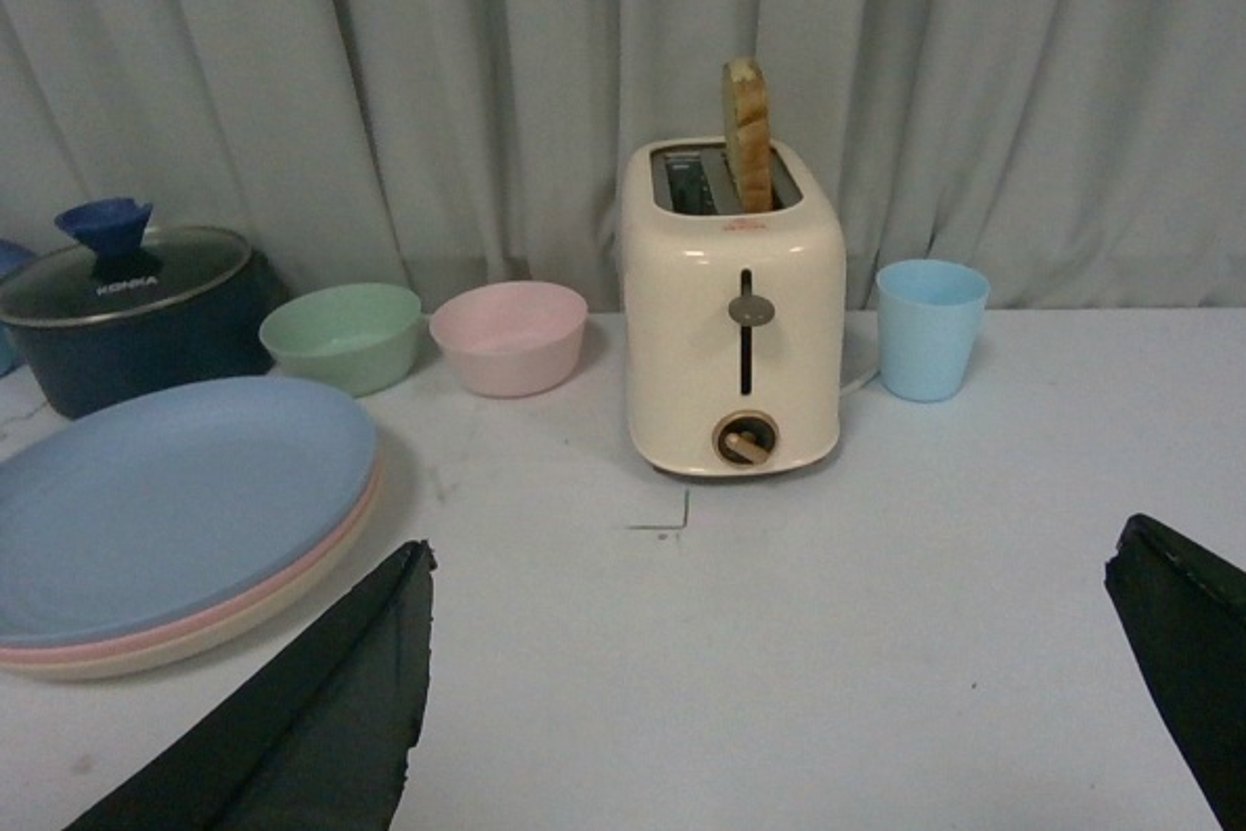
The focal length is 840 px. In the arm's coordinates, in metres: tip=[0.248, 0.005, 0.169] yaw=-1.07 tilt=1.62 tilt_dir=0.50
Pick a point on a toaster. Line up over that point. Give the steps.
Toaster: at (733, 296)
Spot straight below the gripper: below the image
Error right in the image ≈ 0.020 m
Error up in the image ≈ 0.332 m
Image right, in the arm's axes = (cos(yaw), sin(yaw)) = (cos(-1.07), sin(-1.07)) = (0.480, -0.877)
Image up, in the arm's axes = (-sin(yaw), cos(yaw)) = (0.877, 0.480)
Move = error right × image right + error up × image up = 0.020 × (0.480, -0.877) + 0.332 × (0.877, 0.480) = (0.301, 0.142) m
Target = tip + move = (0.248, 0.005) + (0.301, 0.142) = (0.549, 0.147) m
Distance to move = √(0.301² + 0.142²) = 0.333 m
Already lined up (within 0.02 m)? 0.333 ≥ 0.02, so no
